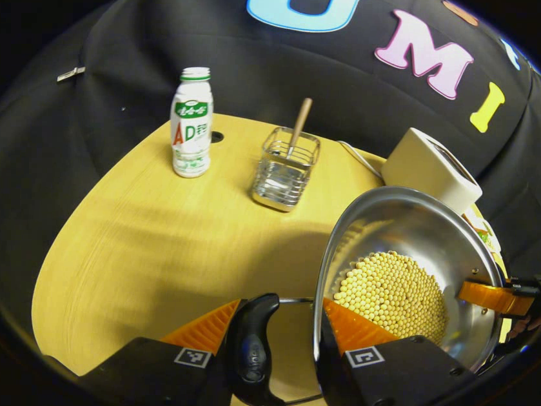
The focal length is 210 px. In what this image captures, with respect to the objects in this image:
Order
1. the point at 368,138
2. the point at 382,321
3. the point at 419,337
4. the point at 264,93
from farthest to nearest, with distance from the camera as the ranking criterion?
1. the point at 368,138
2. the point at 264,93
3. the point at 382,321
4. the point at 419,337

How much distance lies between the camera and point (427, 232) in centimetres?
20.1

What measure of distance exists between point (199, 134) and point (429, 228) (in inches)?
13.36

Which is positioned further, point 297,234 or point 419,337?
point 297,234

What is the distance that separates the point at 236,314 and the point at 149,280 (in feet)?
0.51

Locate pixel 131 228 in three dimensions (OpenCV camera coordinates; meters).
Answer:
(-0.191, 0.037, 0.237)

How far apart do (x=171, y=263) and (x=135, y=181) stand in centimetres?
18.1

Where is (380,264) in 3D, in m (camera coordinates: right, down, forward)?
(0.116, 0.074, 0.192)

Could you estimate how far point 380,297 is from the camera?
16.4 centimetres

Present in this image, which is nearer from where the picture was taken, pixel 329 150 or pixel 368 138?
pixel 329 150

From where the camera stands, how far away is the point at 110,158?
1.824ft

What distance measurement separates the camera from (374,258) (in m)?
0.20

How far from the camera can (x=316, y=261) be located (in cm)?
27.2

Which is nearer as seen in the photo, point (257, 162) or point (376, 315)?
point (376, 315)

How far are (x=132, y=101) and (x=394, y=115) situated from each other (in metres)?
0.88

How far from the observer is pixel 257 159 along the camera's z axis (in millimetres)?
411

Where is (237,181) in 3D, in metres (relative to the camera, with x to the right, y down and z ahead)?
(-0.056, -0.041, 0.351)

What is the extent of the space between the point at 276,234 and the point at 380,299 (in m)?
0.17

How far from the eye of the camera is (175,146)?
28.3 centimetres

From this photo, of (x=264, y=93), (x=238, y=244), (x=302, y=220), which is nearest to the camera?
(x=238, y=244)

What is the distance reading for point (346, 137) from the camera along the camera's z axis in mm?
656

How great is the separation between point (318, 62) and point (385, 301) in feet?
2.10

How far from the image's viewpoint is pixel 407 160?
0.38m
